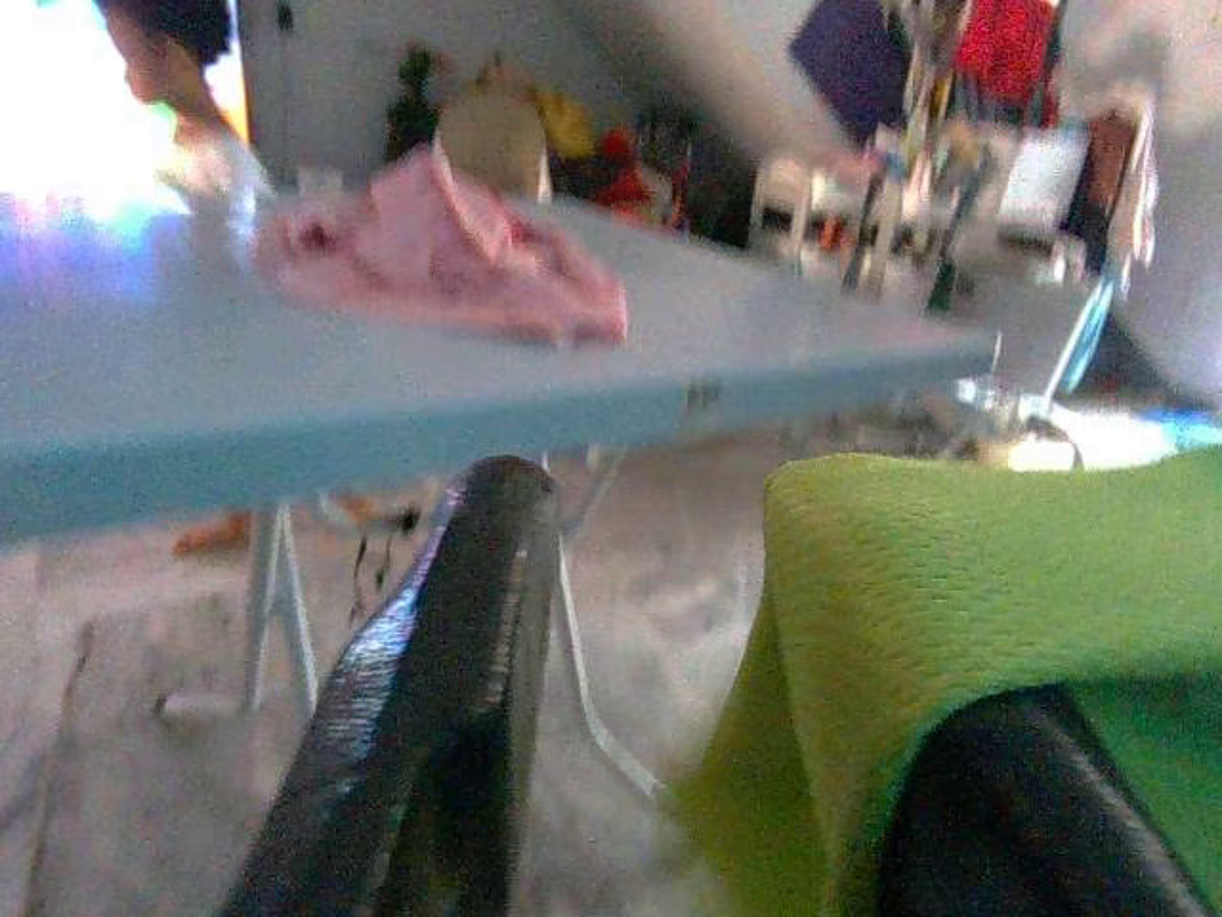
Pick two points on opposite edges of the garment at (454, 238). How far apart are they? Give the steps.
Real size: about 22.8 cm
Edges: (279, 214), (595, 259)
Apparent size = sqrt((595 - 279)^2 + (259 - 214)^2) = 319 px
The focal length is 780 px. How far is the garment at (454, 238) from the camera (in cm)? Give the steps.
Depth = focal length * real size / apparent size = 780 * 22.8 / 319 = 55.7 cm
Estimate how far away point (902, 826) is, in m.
0.063
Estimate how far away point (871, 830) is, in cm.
6.3
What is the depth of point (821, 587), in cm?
7.8
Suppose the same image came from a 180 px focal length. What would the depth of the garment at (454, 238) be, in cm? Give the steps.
Depth = focal length * real size / apparent size = 180 * 22.8 / 319 = 12.9 cm
